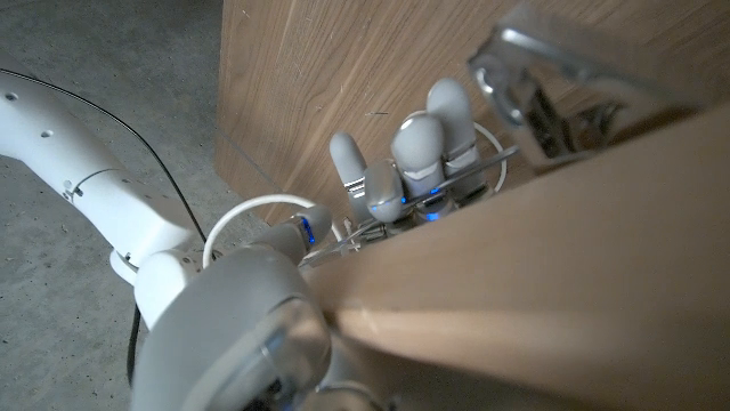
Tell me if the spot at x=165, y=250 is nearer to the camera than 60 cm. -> Yes
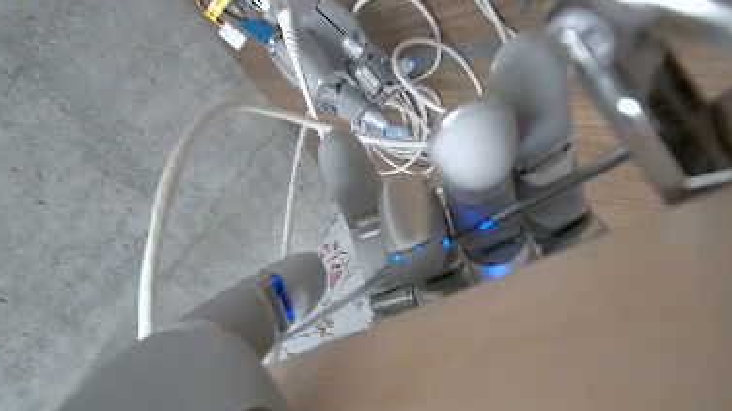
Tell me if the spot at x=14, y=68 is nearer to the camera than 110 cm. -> Yes
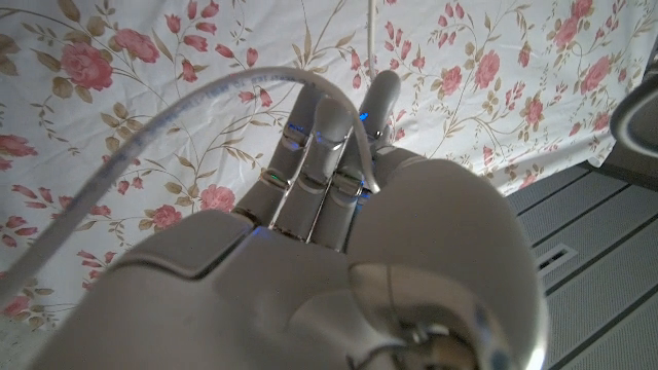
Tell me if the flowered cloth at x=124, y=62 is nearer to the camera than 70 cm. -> Yes
